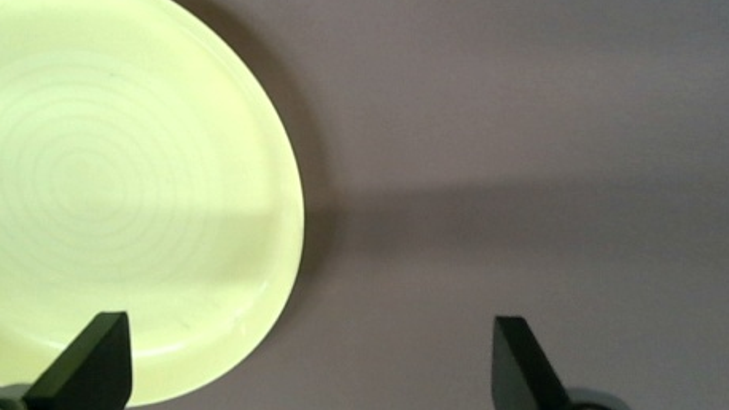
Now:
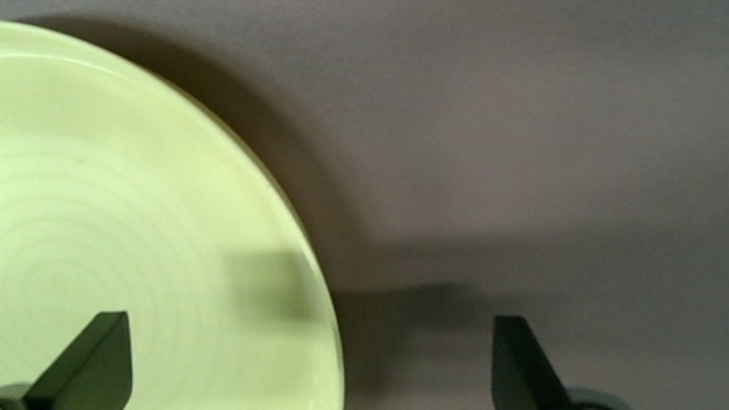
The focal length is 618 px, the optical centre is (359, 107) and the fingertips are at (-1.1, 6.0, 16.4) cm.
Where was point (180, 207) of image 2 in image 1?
[189, 116]
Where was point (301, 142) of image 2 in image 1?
[289, 76]
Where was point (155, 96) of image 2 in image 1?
[180, 30]
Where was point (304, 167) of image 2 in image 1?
[289, 95]
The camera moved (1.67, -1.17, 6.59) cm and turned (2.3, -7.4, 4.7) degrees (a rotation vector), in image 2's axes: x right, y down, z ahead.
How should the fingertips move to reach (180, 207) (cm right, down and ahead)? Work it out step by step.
Match in image 1: (189, 116)
Lens distortion: small
Corrected for the turn = (189, 116) rotated by (-2.3, 7.4, -4.7) degrees = (274, 151)
Parallax in x = 274 - 180 = 94 px
Pixels from centre = 274 - 359 = -85 px
Depth = (focal length × move right - pixels from centre × move ahead) / parallax = (618 × 1.67 - (-85) × 6.59) / 94 = (1032.06 - (-560.15)) / 94 = 1592.21 / 94 = 16.9 cm
Right of the camera = (x - centre x) × depth / focal length = (180 - 359) × 16.9 / 618 = -4.9 cm
Down from the camera = (y - centre y) × depth / focal length = (207 - 107) × 16.9 / 618 = 2.7 cm
Offset = (right, down, depth) - fingertips = (-4.9, 2.7, 16.9) - (-1.1, 6.0, 16.4) = (-3.8, -3.3, 0.5) cm
Between the fingers? no
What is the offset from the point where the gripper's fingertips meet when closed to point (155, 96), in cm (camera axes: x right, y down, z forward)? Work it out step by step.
Match in image 1: (180, 30)
Lens distortion: small
Corrected for the turn = (180, 30) rotated by (-2.3, 7.4, -4.7) degrees = (260, 68)
Parallax in x = 260 - 155 = 105 px
Pixels from centre = 260 - 359 = -99 px
Depth = (focal length × move right - pixels from centre × move ahead) / parallax = (618 × 1.67 - (-99) × 6.59) / 105 = (1032.06 - (-652.41)) / 105 = 1684.47 / 105 = 16.0 cm
Right of the camera = (x - centre x) × depth / focal length = (155 - 359) × 16.0 / 618 = -5.3 cm
Down from the camera = (y - centre y) × depth / focal length = (96 - 107) × 16.0 / 618 = -0.3 cm
Offset = (right, down, depth) - fingertips = (-5.3, -0.3, 16.0) - (-1.1, 6.0, 16.4) = (-4.2, -6.3, -0.4) cm
Between the fingers? no
